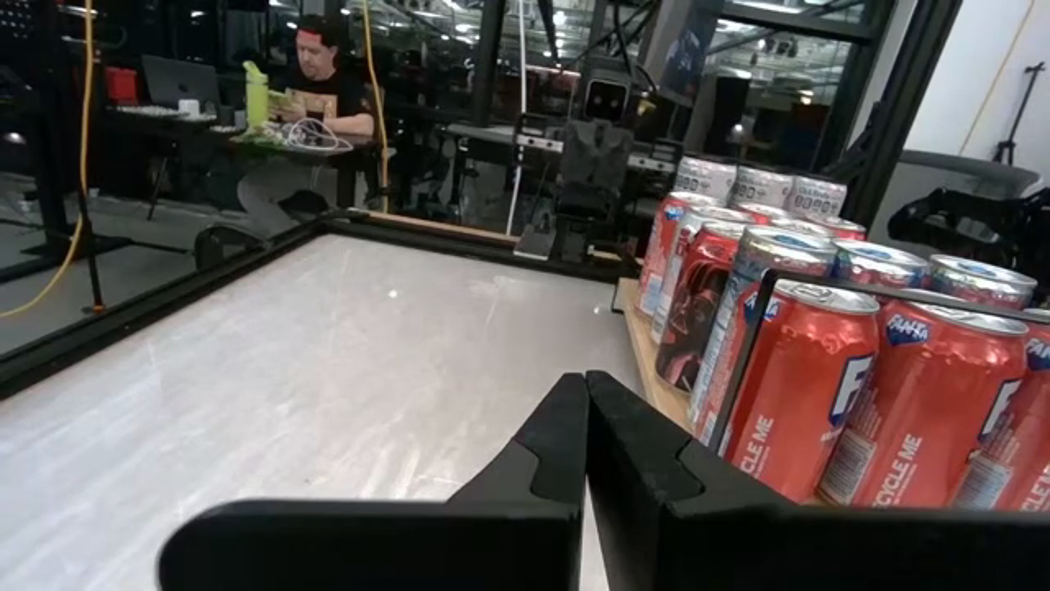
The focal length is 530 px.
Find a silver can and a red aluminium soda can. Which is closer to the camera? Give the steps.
Silver can: at (763, 186), depth ≈ 53.2 cm
Red aluminium soda can: at (814, 352), depth ≈ 23.7 cm
Compare the depths: 23.7 < 53.2
Closer to the camera: red aluminium soda can
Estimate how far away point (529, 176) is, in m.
1.130
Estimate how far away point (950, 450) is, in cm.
25.7
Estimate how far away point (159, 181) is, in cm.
328.6
